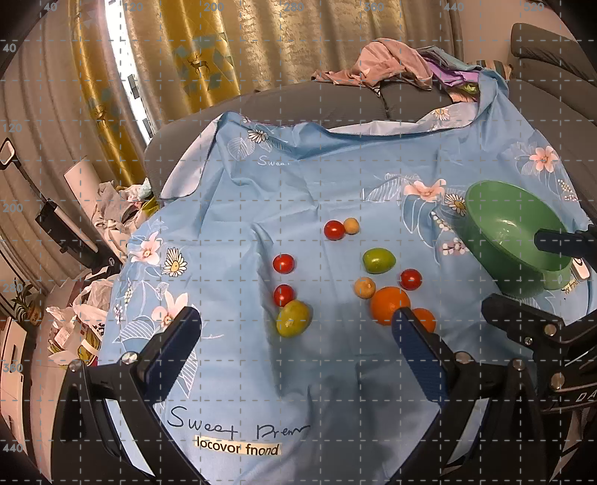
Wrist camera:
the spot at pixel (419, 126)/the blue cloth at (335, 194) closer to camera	the blue cloth at (335, 194)
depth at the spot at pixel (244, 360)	23.6 centimeters
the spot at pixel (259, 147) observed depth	57.8 centimeters
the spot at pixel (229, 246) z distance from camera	35.5 centimeters
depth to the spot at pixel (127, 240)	54.2 centimeters
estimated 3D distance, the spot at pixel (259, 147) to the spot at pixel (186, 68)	64.8 centimeters
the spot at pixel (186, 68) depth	68.6 centimeters
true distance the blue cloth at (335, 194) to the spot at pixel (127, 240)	60.2 centimeters
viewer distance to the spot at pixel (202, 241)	39.6 centimeters
